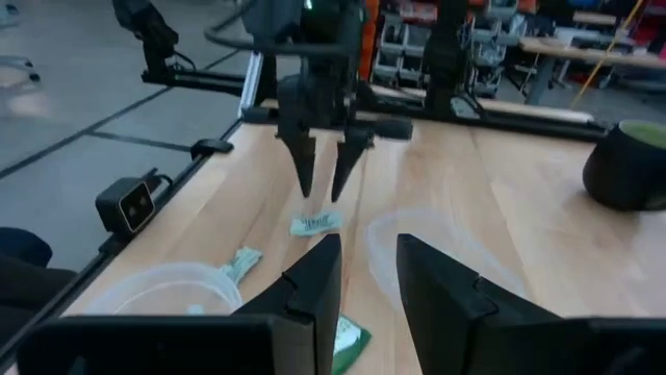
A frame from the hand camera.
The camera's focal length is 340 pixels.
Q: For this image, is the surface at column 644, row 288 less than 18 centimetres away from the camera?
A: no
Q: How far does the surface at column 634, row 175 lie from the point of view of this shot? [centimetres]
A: 43.2 centimetres
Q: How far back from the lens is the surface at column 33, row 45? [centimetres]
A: 369.3 centimetres
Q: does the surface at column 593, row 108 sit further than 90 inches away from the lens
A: yes
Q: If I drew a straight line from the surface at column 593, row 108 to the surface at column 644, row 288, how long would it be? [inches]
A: 138.9 inches
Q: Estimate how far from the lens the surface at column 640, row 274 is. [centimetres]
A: 37.2 centimetres
